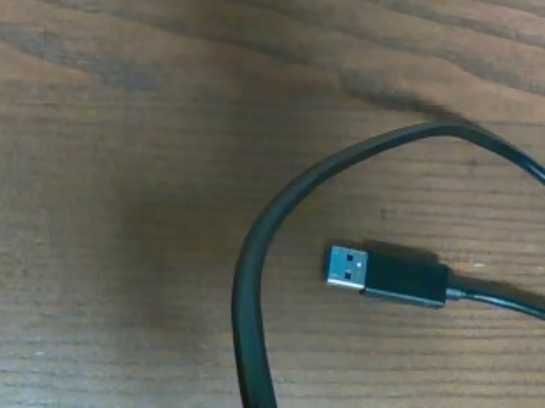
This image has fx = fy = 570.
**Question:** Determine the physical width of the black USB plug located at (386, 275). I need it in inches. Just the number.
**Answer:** 0.6

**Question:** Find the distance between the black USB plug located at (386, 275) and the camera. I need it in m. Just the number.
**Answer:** 0.185

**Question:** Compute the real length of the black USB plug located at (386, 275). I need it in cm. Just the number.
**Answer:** 4.0

